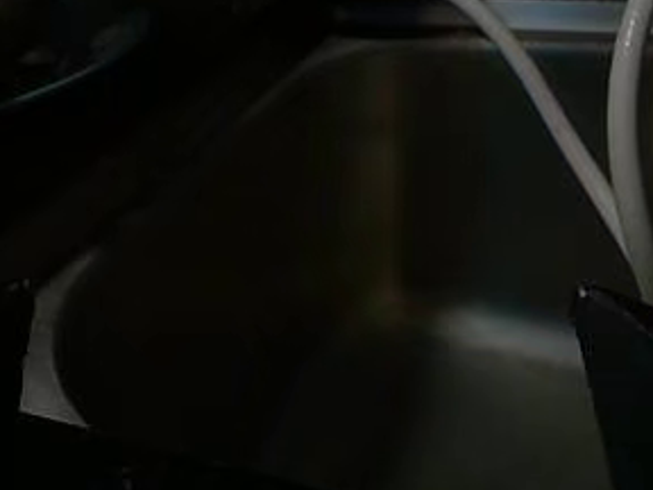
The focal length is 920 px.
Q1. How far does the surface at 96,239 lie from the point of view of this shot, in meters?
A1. Around 0.310 m

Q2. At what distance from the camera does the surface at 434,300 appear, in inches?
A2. Around 22.0 in

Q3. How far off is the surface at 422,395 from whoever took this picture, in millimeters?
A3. Around 534 mm

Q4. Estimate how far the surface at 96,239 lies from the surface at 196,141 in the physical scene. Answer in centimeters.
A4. Around 8.6 cm

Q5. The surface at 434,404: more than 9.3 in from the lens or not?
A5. Yes

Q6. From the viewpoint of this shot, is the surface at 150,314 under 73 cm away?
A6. Yes

